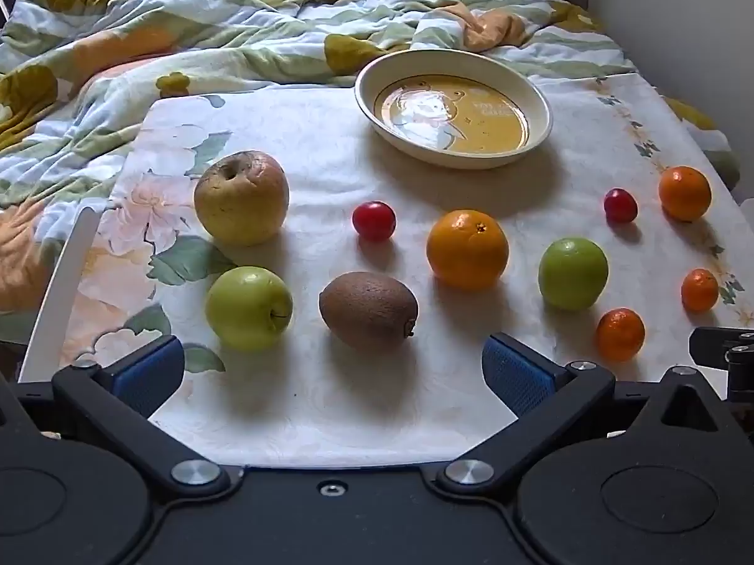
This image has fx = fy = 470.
Imagine showing someone this image flipped left-to-right; which object would they see farther left, the green apple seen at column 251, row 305 or the kiwi?

the kiwi

After mirroring the image left-to-right, would the kiwi sit to the right or left of the green apple?

left

